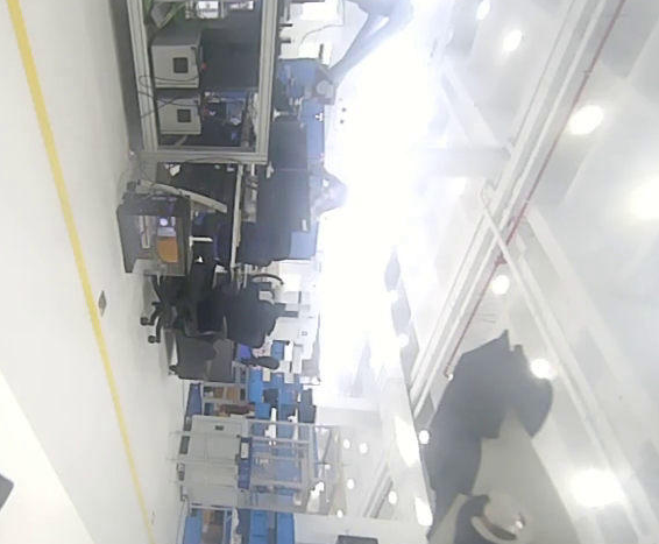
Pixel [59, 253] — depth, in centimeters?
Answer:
209.8 cm
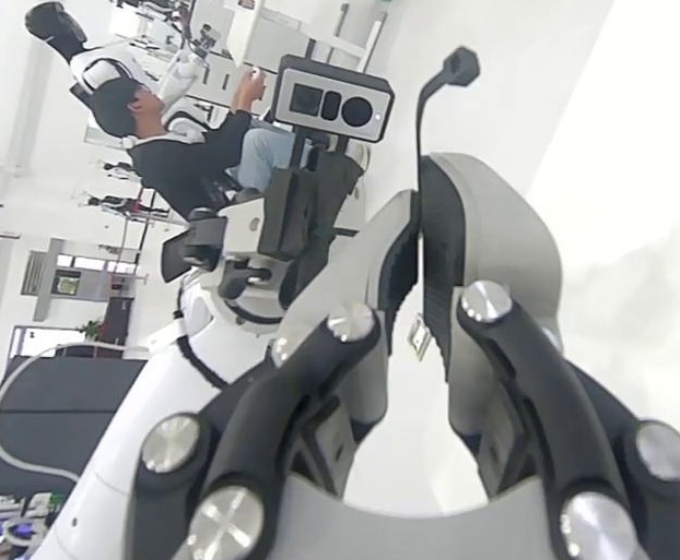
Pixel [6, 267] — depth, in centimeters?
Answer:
700.5 cm
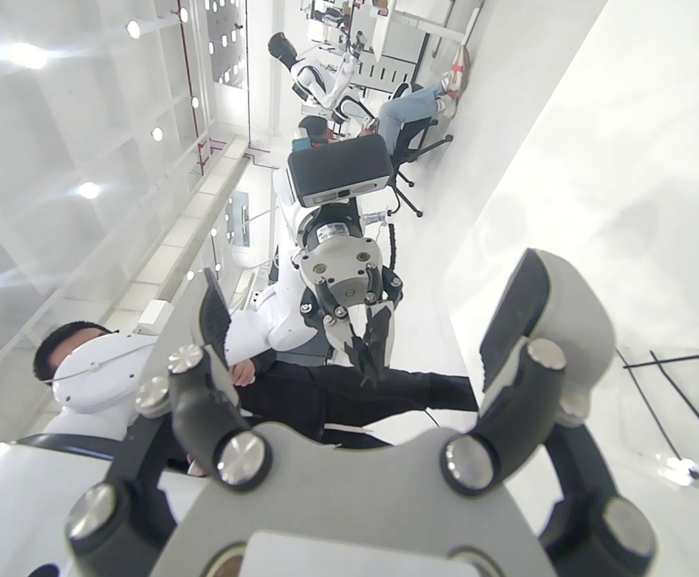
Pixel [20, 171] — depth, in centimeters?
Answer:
334.2 cm
